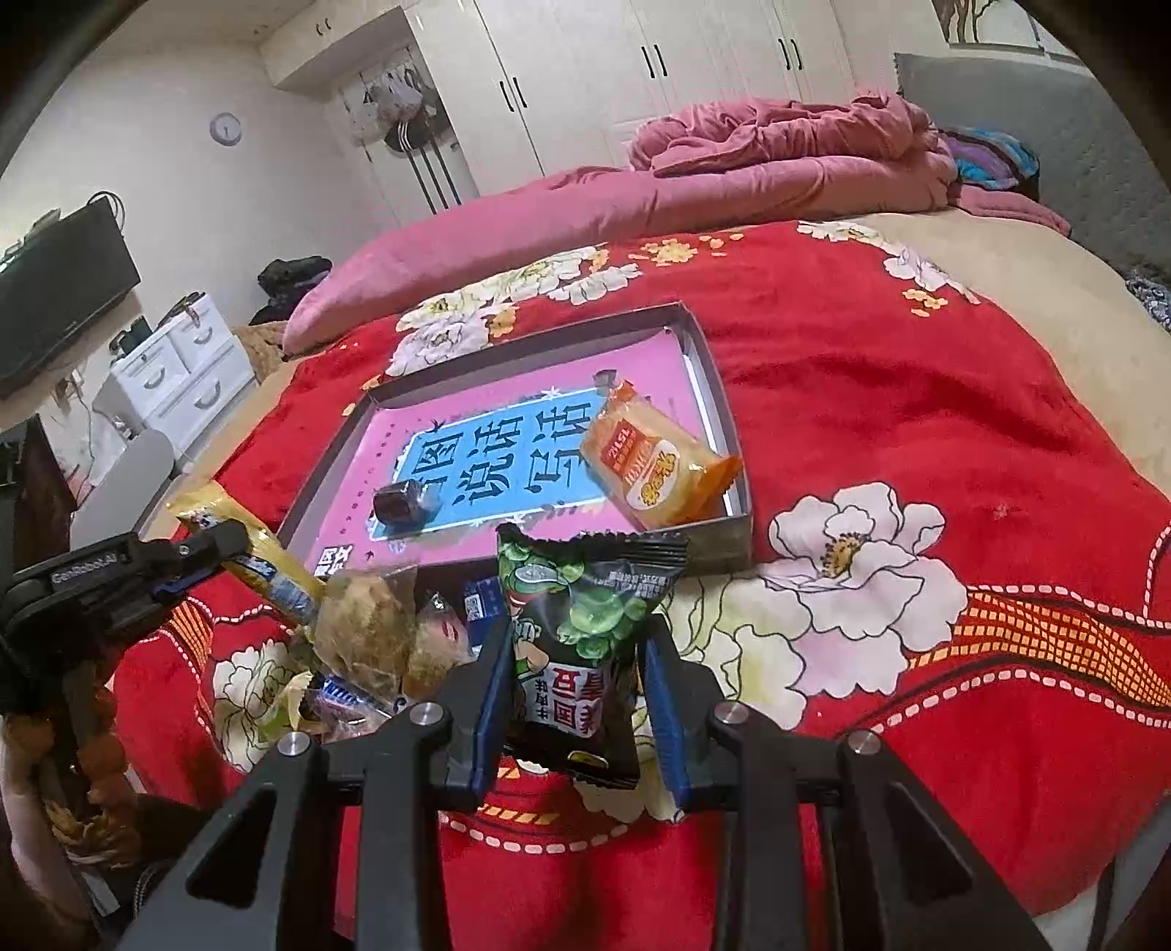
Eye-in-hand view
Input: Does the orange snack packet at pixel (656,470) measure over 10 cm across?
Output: no
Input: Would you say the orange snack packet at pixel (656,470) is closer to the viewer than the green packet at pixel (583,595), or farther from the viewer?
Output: farther
